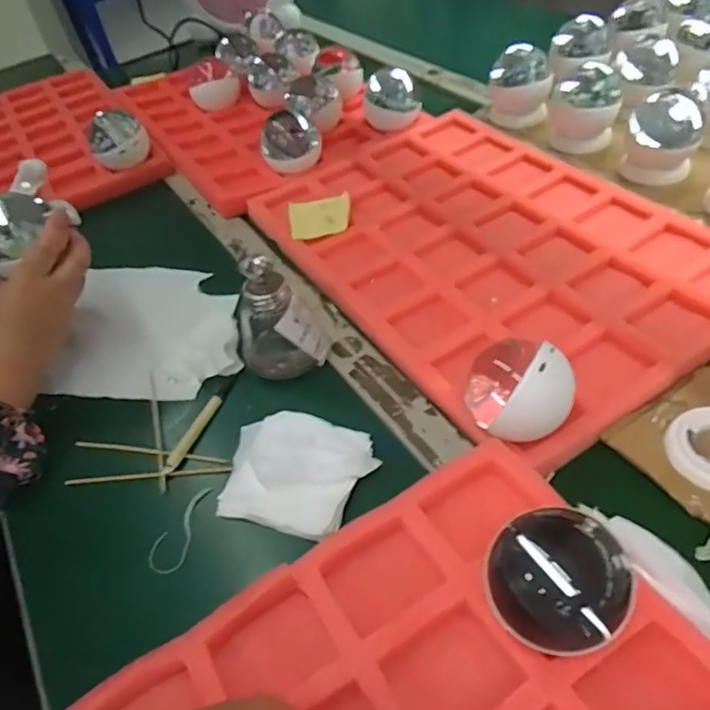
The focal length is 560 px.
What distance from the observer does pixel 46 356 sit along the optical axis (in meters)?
0.530

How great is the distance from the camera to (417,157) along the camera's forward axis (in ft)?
2.438

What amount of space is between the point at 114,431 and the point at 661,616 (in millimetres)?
442

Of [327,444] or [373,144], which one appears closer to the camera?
[327,444]

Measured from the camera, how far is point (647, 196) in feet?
2.068

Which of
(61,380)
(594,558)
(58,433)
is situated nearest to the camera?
(594,558)

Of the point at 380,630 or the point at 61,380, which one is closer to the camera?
the point at 380,630

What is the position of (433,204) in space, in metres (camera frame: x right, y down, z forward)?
(0.090, -0.169, 0.657)

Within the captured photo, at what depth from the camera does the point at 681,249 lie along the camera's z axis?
53.9 cm

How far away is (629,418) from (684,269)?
7.21 inches

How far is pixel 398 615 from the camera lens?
32.4 centimetres

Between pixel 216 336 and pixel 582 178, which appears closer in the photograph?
pixel 216 336

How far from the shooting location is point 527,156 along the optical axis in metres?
0.701

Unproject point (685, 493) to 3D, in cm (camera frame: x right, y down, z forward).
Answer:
(23.0, 9.6, 38.0)

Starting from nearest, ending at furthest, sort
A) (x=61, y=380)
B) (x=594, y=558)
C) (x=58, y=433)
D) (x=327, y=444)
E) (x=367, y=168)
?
(x=594, y=558), (x=327, y=444), (x=58, y=433), (x=61, y=380), (x=367, y=168)

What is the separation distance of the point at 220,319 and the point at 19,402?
0.644 feet

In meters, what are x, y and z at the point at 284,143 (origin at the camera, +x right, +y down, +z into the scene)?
(-0.088, -0.262, 0.733)

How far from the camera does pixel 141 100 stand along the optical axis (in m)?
0.985

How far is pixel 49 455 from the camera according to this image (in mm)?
479

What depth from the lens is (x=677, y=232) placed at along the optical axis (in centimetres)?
55.8

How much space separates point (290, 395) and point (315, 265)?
0.155 m

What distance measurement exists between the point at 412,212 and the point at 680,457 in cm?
38.8

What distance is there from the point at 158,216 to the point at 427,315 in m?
0.552
